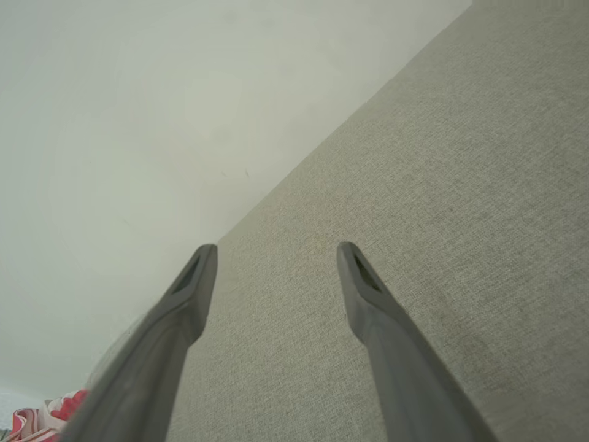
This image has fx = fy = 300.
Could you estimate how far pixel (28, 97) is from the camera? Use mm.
Estimated at 541 mm.
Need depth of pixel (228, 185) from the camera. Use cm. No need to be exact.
I'd say 66 cm.
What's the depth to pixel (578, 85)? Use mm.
Pixel (578, 85) sits about 193 mm away.
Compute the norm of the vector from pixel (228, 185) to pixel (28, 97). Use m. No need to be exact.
About 0.39 m.
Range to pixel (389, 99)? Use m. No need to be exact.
Looks like 0.37 m.
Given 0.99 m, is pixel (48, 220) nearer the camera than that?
yes
